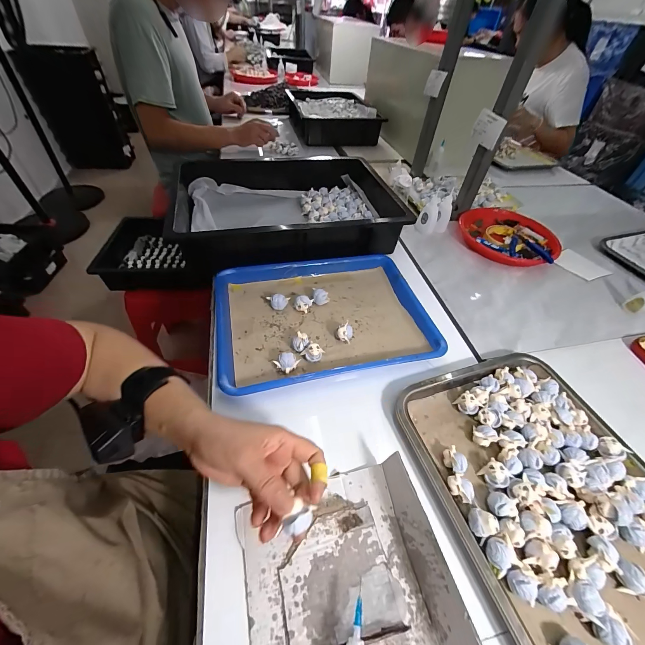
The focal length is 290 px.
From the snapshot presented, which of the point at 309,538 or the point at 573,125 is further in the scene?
the point at 573,125

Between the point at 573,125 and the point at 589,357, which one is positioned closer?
the point at 589,357

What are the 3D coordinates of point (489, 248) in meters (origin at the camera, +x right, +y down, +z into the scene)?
(0.356, -0.158, 0.616)

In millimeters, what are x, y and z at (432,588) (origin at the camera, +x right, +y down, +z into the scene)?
(96, 232, 253)

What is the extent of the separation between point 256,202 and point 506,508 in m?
0.812

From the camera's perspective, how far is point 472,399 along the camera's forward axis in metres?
0.371

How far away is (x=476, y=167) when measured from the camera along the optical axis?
637 mm

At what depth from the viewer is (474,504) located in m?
0.304

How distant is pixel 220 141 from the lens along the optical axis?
1214 millimetres

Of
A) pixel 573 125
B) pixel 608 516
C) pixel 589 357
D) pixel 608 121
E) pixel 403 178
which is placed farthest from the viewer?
pixel 608 121

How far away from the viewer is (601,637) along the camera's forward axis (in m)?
0.245

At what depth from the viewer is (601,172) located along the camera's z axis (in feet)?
5.764

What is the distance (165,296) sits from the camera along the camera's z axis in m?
1.034

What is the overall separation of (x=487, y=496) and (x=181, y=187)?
0.859m

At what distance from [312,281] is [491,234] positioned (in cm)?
46.4

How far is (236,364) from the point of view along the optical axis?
0.413 meters

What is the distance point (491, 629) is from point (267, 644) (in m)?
0.196

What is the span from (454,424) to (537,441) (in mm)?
91

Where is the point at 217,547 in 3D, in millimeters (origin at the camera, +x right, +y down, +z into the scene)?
(-105, 226, 290)

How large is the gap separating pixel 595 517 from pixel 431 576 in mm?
189

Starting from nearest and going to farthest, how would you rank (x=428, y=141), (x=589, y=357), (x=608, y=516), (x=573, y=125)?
(x=608, y=516) → (x=589, y=357) → (x=428, y=141) → (x=573, y=125)

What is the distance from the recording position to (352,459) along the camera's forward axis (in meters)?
0.343

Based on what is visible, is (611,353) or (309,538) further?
(611,353)
